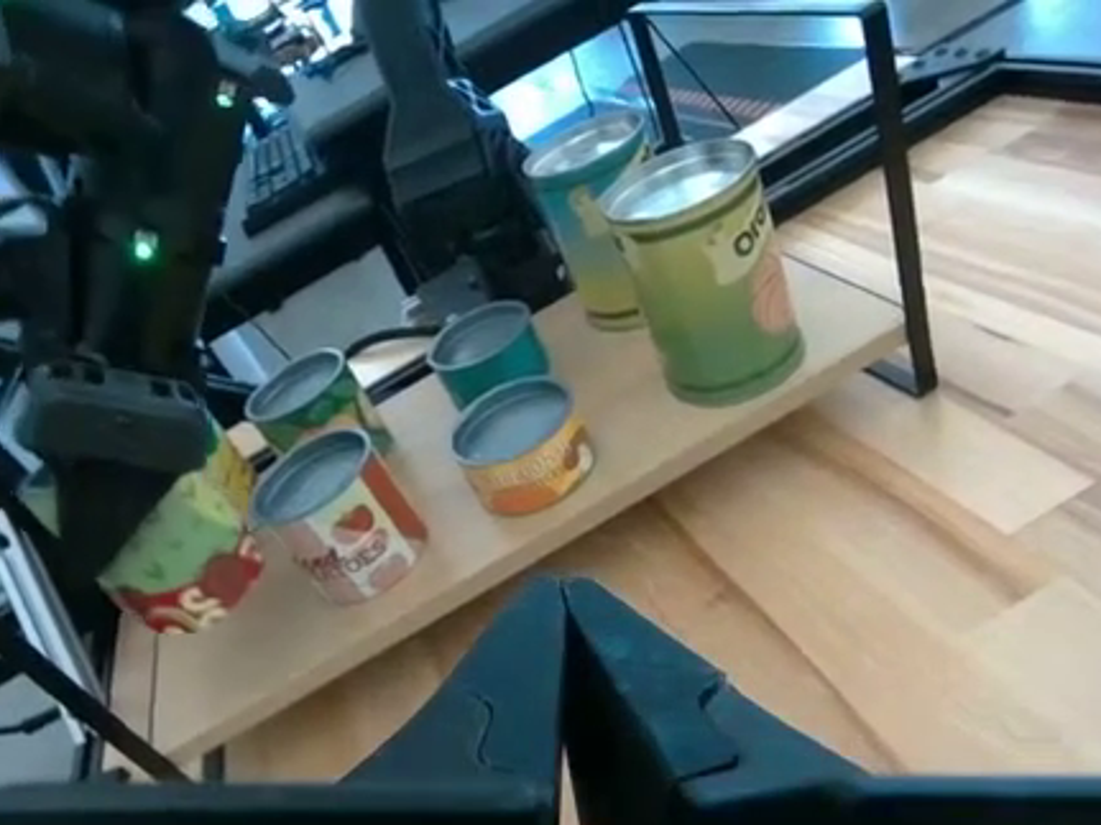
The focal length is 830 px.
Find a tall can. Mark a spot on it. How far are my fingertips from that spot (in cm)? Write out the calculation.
Where the fingertips would meet: at (568, 608), depth ~ 10.9 cm
Tall can: at (576, 167), depth ~ 43.5 cm
Forward = object depth - fingertip depth = 43.5 - 10.9 = 32.6 cm
Right of the fingertips ~ 3.6 cm
Down from the fingertips ~ -17.6 cm
Distance = sqrt(forward**2 + right**2 + down**2) = sqrt(32.6**2 + 3.6**2 + (-17.6)**2) = 37.2 cm
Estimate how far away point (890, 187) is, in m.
0.337
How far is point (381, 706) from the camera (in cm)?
39.9
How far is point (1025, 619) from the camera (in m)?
0.294
